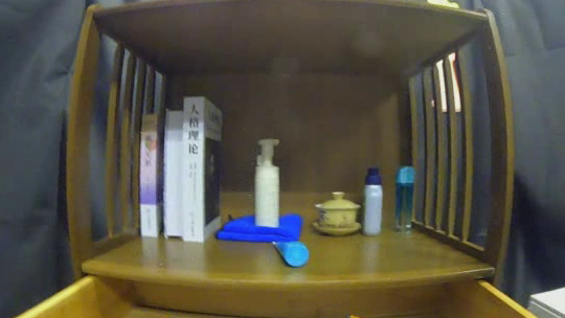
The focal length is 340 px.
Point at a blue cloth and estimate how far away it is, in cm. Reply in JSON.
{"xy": [236, 230], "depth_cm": 56.8}
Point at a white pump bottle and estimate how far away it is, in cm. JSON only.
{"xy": [265, 173], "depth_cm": 60.2}
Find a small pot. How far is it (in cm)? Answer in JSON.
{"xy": [335, 209], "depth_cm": 58.4}
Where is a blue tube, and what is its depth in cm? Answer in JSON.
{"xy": [293, 251], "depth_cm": 42.3}
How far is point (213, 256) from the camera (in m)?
0.465
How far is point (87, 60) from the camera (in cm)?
37.9
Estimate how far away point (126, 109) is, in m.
0.513
